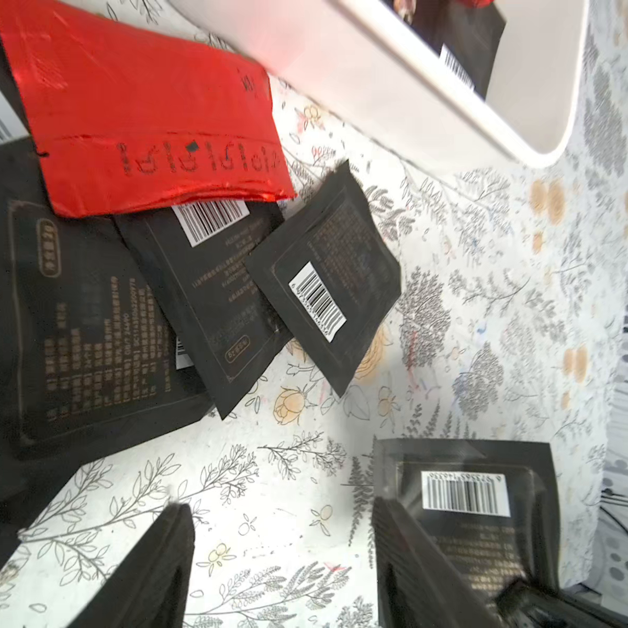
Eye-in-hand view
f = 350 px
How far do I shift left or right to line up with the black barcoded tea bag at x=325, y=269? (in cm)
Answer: right by 2.4
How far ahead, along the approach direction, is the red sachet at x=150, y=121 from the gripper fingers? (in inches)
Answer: 2.3
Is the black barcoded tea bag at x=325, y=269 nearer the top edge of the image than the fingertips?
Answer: yes
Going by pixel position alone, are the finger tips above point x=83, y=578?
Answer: yes
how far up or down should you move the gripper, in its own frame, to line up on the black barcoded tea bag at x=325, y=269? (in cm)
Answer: up by 2.9
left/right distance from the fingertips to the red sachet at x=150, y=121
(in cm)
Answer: left by 3.8
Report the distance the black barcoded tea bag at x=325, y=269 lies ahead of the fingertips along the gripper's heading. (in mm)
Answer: 102
